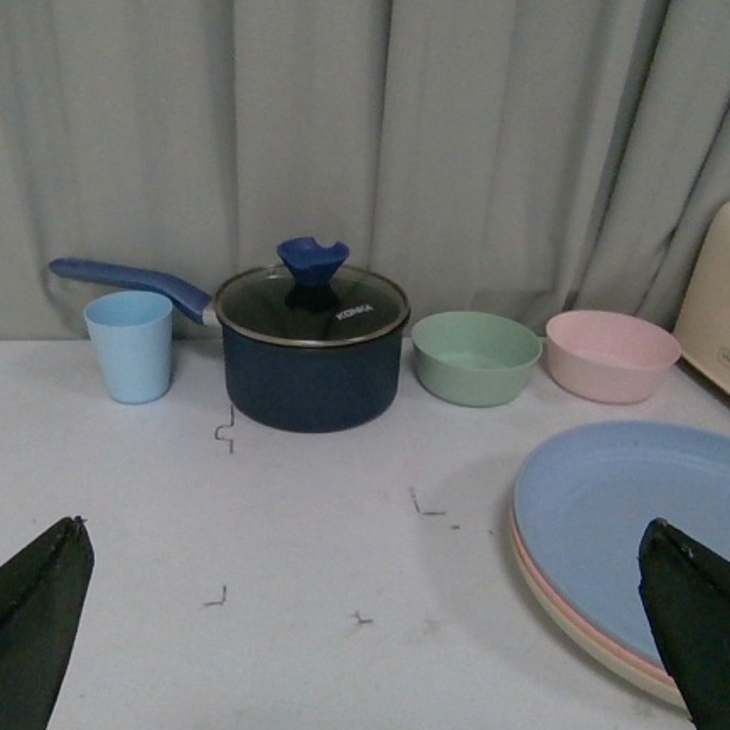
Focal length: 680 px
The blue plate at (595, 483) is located four hundred forty-nine millimetres from the end effector's fingertips.
